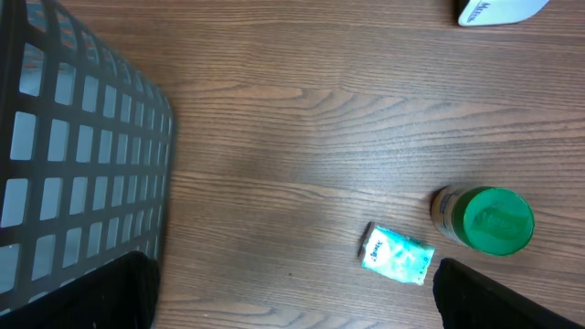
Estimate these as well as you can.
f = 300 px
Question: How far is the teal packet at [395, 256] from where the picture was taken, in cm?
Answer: It's about 34.3 centimetres away.

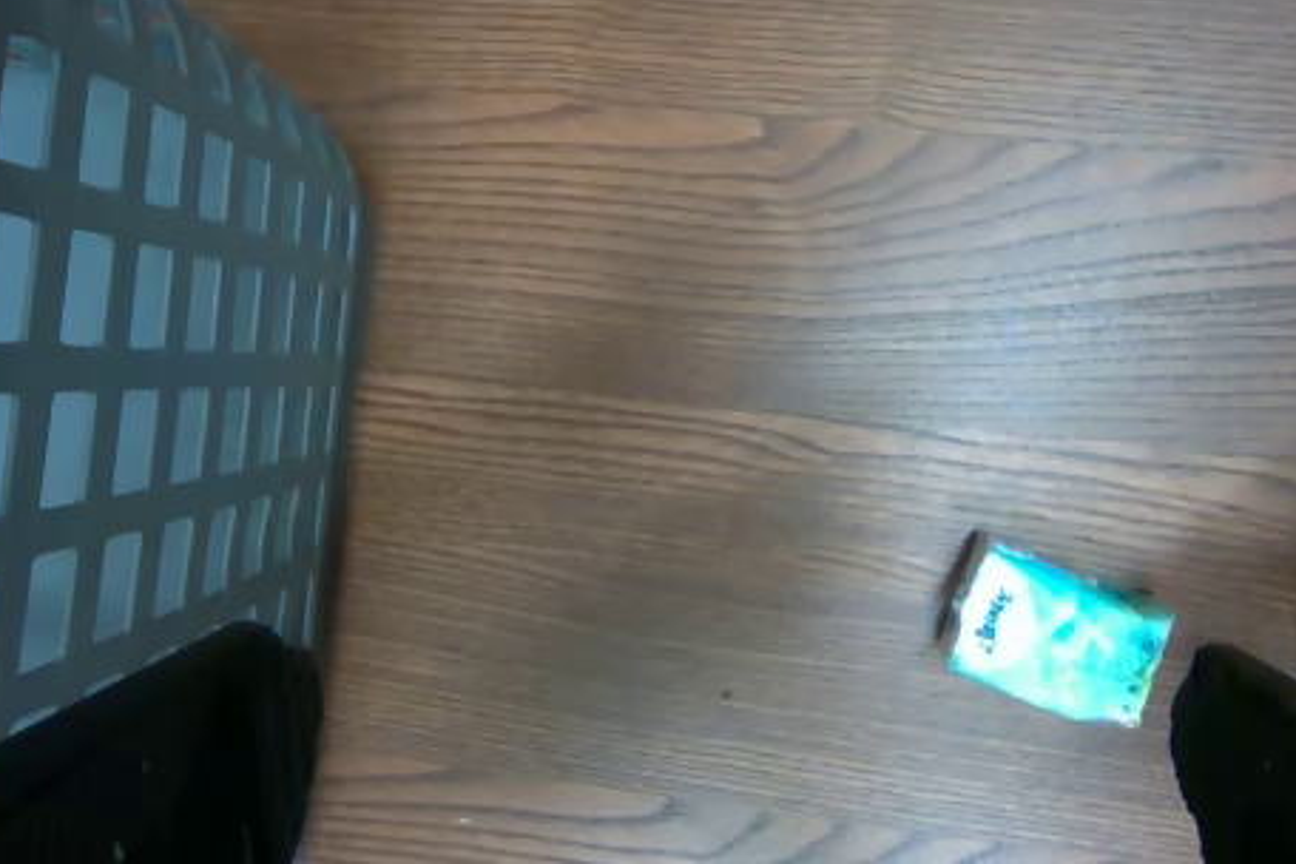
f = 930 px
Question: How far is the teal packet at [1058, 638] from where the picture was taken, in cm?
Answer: It's about 34.3 centimetres away.

